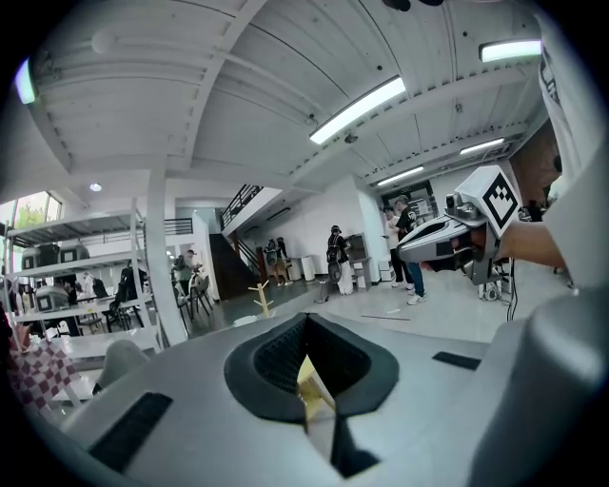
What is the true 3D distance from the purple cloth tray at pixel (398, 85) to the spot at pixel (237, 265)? No purple cloth tray in view, so I can't say.
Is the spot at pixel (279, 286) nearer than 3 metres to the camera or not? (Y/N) N
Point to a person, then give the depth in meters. (336, 256), 2.99 metres
